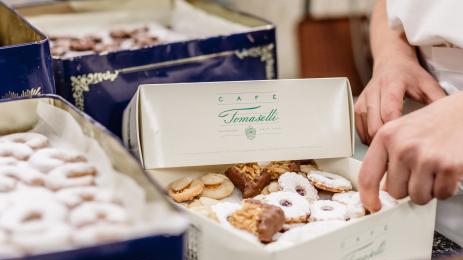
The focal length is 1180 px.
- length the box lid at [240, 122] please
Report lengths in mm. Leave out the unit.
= 222
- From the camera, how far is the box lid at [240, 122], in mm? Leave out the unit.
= 1150
